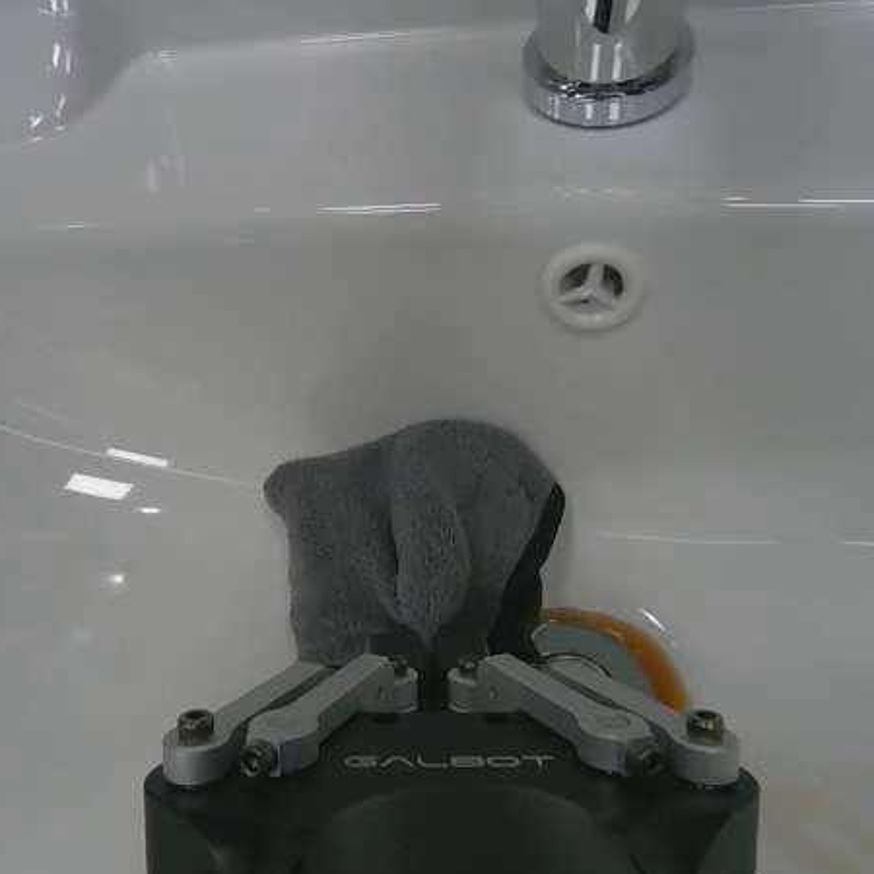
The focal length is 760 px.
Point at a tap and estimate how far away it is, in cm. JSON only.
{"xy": [608, 49], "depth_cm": 21.2}
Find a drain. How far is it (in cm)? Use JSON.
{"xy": [608, 651], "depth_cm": 26.0}
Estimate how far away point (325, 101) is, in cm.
25.7
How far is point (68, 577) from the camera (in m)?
0.282
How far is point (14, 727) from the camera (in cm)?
26.2
